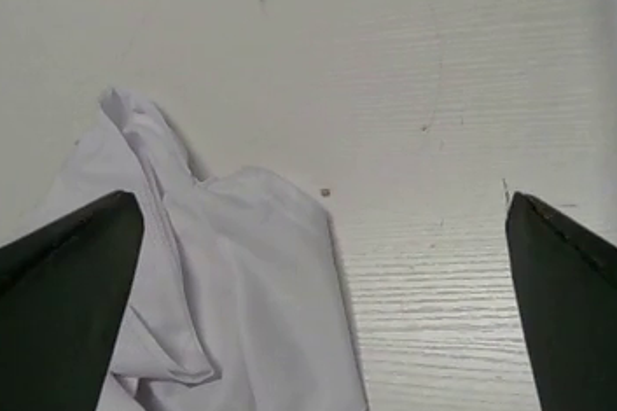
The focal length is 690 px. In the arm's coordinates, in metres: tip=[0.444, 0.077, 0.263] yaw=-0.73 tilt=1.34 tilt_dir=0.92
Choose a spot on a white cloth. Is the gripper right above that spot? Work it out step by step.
White cloth: at (233, 385)
Where the gripper would land: (496, 356)
Gap right in the image ≈ -0.152 m
Gap up in the image ≈ -0.012 m
Image right, in the arm's axes = (cos(yaw), sin(yaw)) = (cos(-0.73), sin(-0.73)) = (0.745, -0.667)
Image up, in the arm's axes = (-sin(yaw), cos(yaw)) = (0.667, 0.745)
Move = gap right × image right + gap up × image up = -0.152 × (0.745, -0.667) + (-0.012) × (0.667, 0.745) = (-0.121, 0.092) m
New position = tip + move = (0.444, 0.077) + (-0.121, 0.092) = (0.323, 0.169) m
Length of the move = √((-0.121)² + 0.092²) = 0.152 m
Lined up (within 0.02 m)? 0.152 ≥ 0.02, so no
